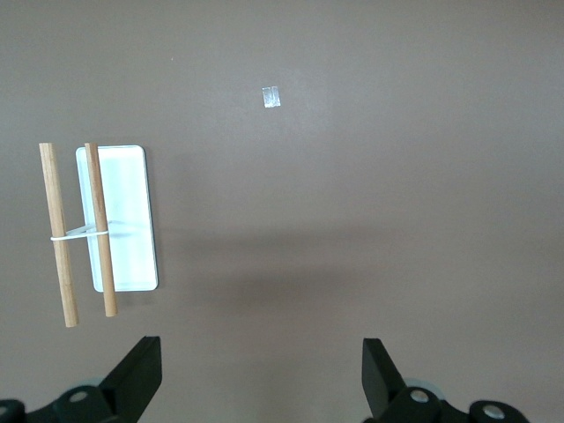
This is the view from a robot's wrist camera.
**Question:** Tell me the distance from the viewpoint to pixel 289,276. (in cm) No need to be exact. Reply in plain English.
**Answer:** The estimated depth of pixel 289,276 from the camera is 58 cm.

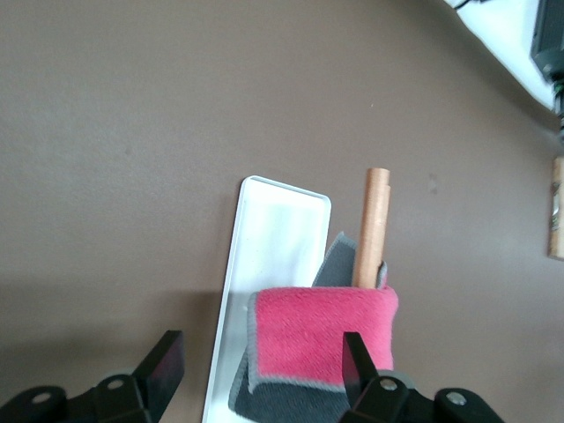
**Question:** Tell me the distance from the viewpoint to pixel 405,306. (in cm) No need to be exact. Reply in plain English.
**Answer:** The estimated depth of pixel 405,306 from the camera is 46 cm.

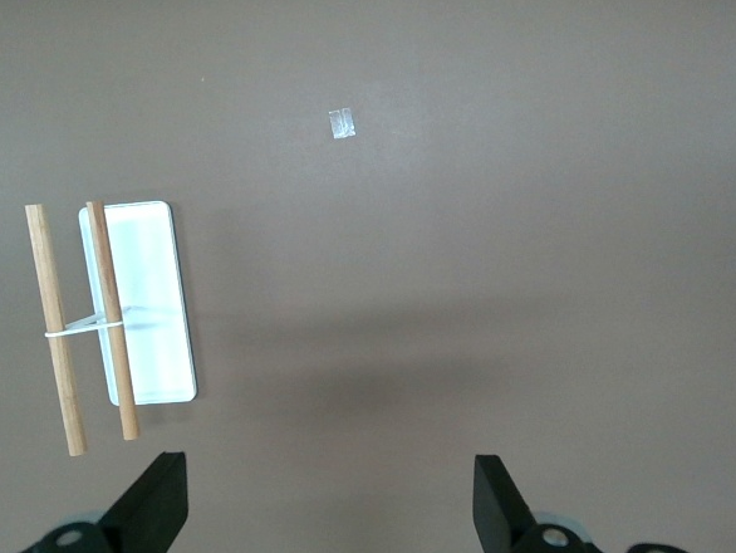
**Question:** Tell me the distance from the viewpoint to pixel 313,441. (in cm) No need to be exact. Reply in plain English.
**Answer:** The estimated depth of pixel 313,441 from the camera is 59 cm.

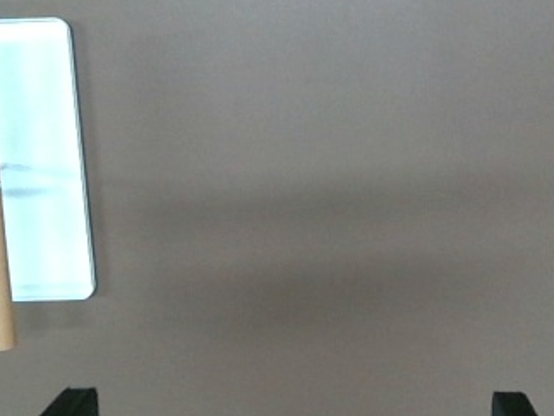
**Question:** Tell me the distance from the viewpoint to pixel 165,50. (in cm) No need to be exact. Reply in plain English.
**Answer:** The estimated depth of pixel 165,50 from the camera is 55 cm.

